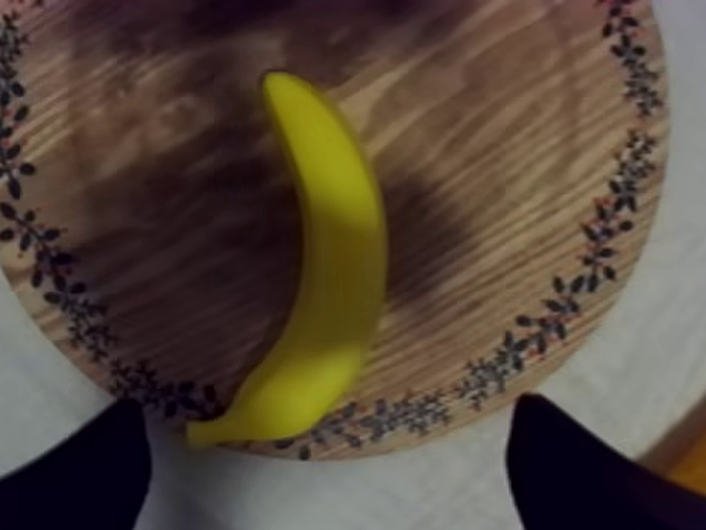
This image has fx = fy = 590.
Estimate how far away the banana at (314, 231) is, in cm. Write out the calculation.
True span ≈ 12.4 cm
Endpoints: (270, 439), (340, 113)
Span in the image = √((340 - 270)² + (439 - 113)²) = 333 px
Distance = focal length × true span / span in the image = 590 × 12.4 / 333 = 22.0 cm
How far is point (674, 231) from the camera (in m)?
0.26
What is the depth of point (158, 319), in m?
0.23
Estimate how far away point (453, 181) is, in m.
0.23
